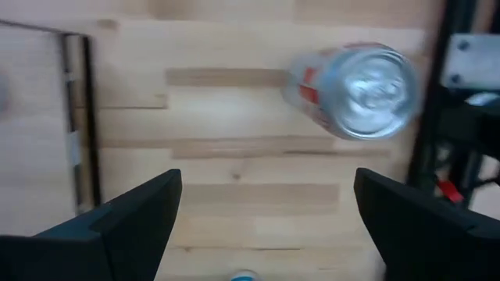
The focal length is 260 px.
Operator: Was the camera aimed too far right to have the silver can located at (351, 87) centred?
Robot: no
Operator: Sorting by position in the frame with the lowest in the image listed first, which of the silver can located at (351, 87) or the black frame rail located at (63, 35) comes first?
Robot: the silver can
Operator: Would it be false to say the black frame rail located at (63, 35) is to the right of the silver can located at (351, 87) from the camera's view?
Robot: yes
Operator: If this image loads line by line from the top down, which of the black frame rail located at (63, 35) or the silver can located at (351, 87) appears on screen first?
Robot: the black frame rail
